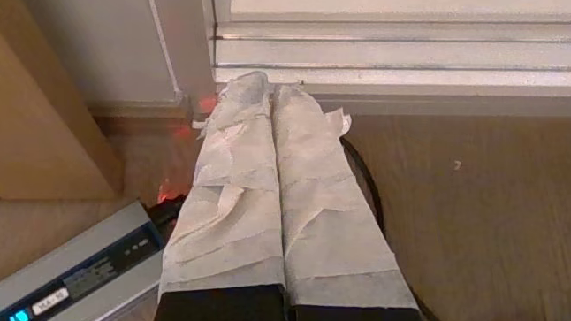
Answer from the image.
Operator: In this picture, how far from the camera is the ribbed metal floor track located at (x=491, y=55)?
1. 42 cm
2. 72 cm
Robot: 2
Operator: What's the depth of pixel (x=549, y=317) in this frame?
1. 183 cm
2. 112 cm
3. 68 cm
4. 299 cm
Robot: 3
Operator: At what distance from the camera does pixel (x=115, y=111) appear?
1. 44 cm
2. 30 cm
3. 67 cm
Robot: 3
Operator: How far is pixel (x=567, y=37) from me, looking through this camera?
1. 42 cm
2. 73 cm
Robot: 2
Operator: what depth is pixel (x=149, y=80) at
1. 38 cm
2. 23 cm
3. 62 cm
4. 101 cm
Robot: 3
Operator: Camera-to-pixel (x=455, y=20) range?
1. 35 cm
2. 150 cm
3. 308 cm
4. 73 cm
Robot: 4
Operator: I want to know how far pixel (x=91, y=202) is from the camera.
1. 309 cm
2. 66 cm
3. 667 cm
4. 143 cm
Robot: 2
